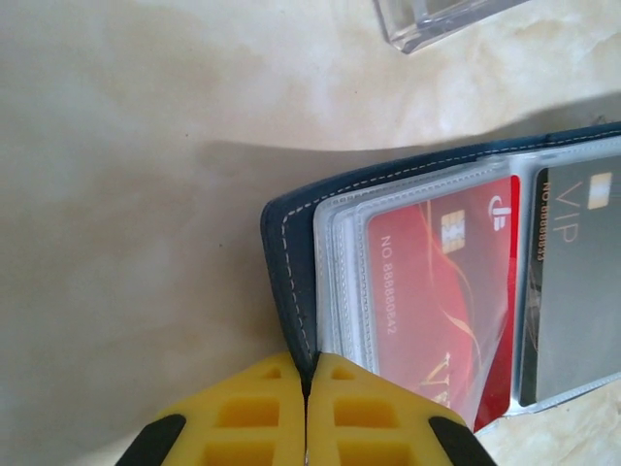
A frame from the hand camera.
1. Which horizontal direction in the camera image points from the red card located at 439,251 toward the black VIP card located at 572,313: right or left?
Right.
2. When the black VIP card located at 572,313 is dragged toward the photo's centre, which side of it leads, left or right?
Left.
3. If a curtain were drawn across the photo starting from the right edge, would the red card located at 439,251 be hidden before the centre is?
Yes.
